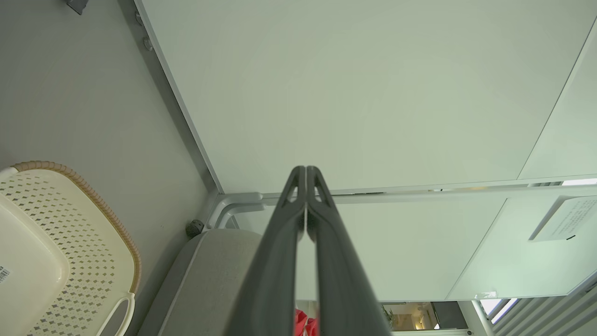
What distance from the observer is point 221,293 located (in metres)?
0.564

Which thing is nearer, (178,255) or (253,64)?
(253,64)

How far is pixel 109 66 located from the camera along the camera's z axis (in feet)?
1.773

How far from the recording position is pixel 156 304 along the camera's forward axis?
574 millimetres

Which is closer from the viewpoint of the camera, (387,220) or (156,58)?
(156,58)

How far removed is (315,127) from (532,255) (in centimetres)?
124.3

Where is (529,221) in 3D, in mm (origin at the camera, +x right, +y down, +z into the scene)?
(955, 251, 896)

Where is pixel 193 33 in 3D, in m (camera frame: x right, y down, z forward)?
(-0.274, -0.333, 0.587)

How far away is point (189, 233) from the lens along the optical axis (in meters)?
0.814

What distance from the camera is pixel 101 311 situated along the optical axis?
1.222ft

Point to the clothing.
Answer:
[305, 323]

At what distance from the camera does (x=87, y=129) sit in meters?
0.484

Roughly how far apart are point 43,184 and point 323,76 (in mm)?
616

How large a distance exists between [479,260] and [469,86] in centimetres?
93.2

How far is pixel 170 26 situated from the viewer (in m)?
0.579

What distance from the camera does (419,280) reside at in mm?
1230

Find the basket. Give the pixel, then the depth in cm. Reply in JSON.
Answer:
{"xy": [70, 243], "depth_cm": 40.0}

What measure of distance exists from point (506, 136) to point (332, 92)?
570mm

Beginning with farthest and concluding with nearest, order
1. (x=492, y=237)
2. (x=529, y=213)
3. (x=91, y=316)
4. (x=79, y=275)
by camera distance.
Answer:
(x=492, y=237) > (x=529, y=213) > (x=79, y=275) > (x=91, y=316)
